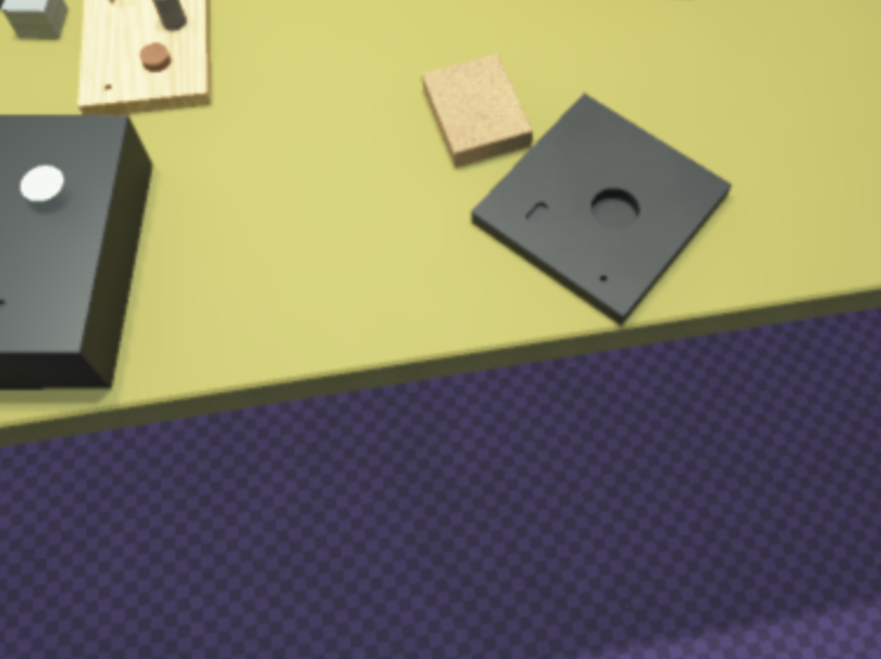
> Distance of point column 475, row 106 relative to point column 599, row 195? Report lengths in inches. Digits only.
4
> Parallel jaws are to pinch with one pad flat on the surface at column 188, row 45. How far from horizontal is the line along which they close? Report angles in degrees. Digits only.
90
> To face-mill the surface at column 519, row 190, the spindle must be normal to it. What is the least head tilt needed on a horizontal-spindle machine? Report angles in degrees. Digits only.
90
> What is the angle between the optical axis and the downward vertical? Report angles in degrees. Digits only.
25
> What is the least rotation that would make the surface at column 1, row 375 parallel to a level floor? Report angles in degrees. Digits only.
90
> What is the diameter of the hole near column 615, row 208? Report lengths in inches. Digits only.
1
